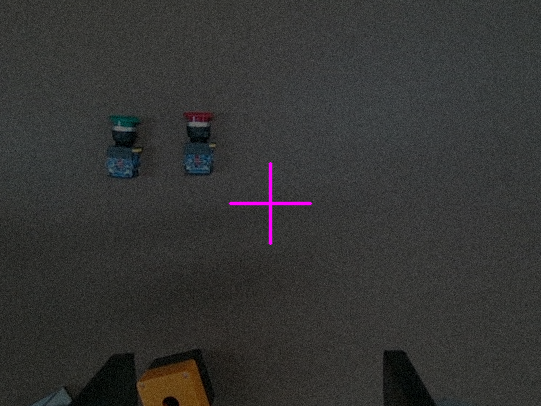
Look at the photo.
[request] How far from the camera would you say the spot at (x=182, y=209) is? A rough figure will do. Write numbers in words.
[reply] Five hundred seventy-three millimetres
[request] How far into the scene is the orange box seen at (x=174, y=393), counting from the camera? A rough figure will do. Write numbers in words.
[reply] Five hundred forty-two millimetres
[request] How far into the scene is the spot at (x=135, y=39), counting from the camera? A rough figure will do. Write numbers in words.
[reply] Five hundred forty-nine millimetres
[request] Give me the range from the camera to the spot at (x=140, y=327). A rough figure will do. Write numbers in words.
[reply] Six hundred one millimetres
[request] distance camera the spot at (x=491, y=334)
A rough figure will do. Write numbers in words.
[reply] Five hundred fifty-seven millimetres
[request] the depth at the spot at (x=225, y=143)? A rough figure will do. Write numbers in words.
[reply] Five hundred fifty-seven millimetres
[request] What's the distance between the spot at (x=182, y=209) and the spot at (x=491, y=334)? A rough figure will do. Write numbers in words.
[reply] Four hundred fifty-three millimetres
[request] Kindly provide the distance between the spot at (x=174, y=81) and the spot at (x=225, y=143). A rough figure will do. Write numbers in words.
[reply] One hundred three millimetres
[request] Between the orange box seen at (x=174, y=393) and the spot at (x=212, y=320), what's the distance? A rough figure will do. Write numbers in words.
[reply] One hundred three millimetres
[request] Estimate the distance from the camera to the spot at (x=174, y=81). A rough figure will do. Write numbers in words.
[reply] Five hundred fifty-two millimetres
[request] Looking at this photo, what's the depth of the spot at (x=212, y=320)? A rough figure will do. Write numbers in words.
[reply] Five hundred ninety millimetres
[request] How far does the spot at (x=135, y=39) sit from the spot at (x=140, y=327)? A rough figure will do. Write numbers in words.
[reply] Three hundred ninety millimetres
